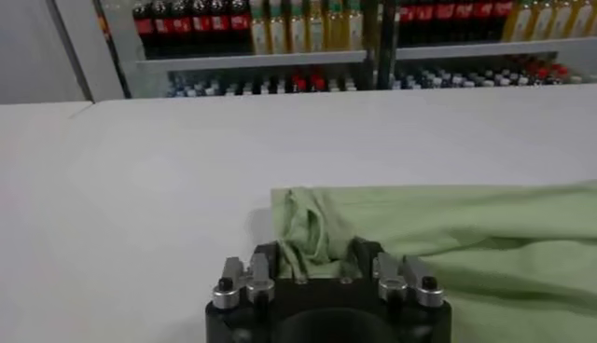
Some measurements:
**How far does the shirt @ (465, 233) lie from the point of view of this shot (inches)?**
9.7

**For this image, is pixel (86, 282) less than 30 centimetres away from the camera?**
Yes.

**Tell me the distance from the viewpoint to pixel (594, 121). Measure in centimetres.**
41.8

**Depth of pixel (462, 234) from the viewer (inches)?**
9.7

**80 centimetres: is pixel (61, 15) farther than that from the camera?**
Yes.

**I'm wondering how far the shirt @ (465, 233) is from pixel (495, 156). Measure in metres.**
0.160

